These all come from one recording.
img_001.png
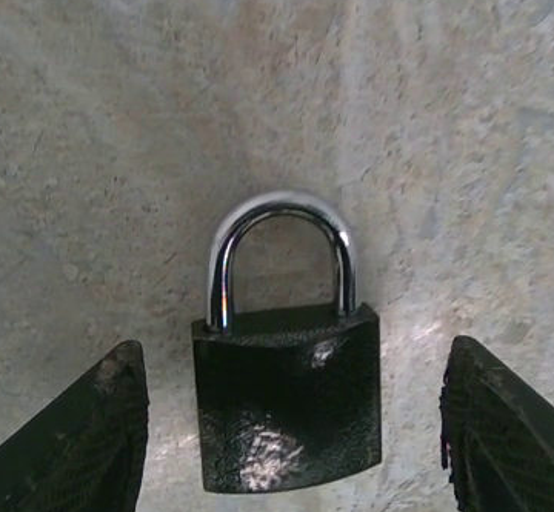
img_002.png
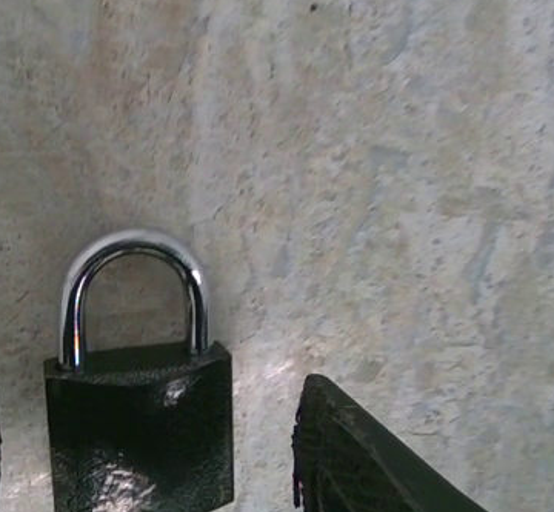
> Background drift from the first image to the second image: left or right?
left
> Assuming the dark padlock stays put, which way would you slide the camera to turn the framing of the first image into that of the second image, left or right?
right
